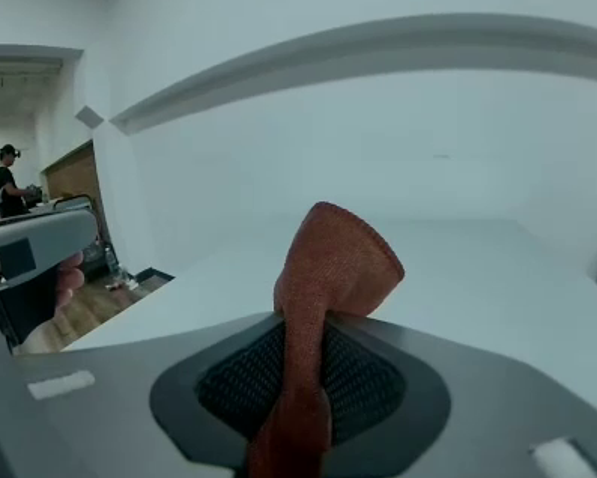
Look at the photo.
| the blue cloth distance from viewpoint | not found |
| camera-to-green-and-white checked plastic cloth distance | not in this picture |
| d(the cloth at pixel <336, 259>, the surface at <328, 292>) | 1.6 cm |
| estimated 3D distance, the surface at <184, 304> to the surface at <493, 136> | 106.9 cm |
